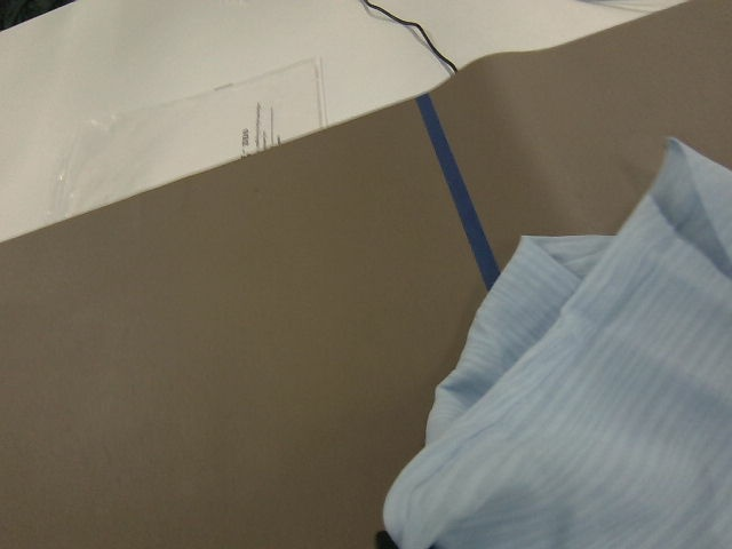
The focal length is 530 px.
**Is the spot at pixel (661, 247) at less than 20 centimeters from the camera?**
No.

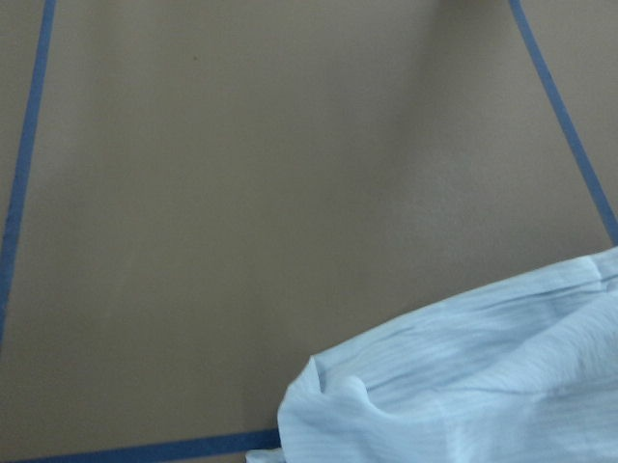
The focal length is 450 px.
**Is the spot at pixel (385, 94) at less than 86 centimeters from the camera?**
Yes.

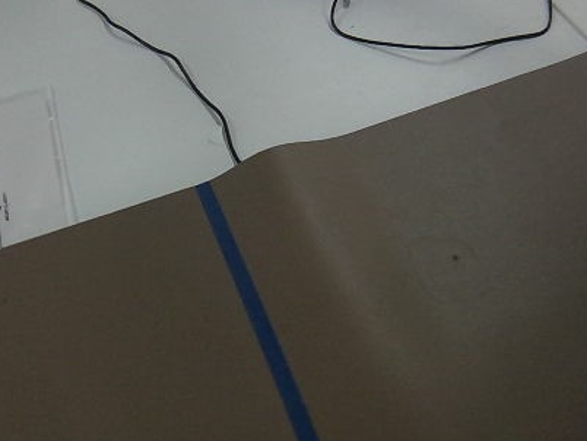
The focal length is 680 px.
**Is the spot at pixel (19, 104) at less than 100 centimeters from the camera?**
Yes.

